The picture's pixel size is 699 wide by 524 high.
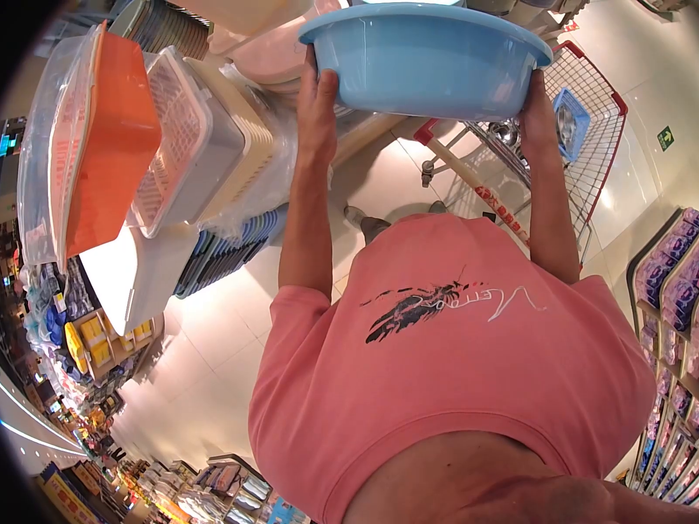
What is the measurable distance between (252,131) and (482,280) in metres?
0.551

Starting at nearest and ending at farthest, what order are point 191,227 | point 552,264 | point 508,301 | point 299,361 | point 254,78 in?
point 508,301
point 299,361
point 552,264
point 254,78
point 191,227

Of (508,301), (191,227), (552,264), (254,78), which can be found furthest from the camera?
(191,227)

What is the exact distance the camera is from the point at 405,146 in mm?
1348

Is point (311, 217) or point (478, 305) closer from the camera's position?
point (478, 305)

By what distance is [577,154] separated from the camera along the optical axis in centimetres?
70.5

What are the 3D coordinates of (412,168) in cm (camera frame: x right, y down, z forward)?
(33.5, -51.1, 137.0)

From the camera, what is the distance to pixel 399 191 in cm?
140.8

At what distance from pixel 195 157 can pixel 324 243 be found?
294mm

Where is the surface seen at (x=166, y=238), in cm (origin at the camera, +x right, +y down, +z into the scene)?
(-46.4, -6.1, 55.5)

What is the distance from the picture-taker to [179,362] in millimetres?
2222

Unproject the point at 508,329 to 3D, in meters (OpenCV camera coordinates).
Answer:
(0.142, 0.061, 0.206)

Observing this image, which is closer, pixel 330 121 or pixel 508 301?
pixel 508 301

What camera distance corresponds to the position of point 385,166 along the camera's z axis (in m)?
1.399

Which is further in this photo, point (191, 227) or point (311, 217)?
point (191, 227)

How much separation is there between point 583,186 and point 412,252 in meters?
0.736

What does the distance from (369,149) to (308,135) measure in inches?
46.90

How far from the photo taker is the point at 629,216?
3.381 feet

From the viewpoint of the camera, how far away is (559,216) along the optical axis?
287 mm

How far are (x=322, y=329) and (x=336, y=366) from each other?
77 mm

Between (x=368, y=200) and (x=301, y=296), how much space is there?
45.46 inches

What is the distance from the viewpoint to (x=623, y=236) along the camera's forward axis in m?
1.074

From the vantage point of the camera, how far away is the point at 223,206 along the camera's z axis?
2.323 feet
